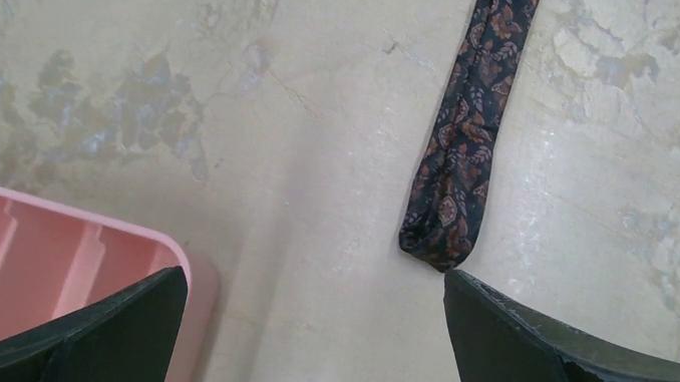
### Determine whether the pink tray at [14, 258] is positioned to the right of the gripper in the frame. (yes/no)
no

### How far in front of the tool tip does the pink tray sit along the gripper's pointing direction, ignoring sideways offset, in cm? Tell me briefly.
That'd be 7.4 cm.

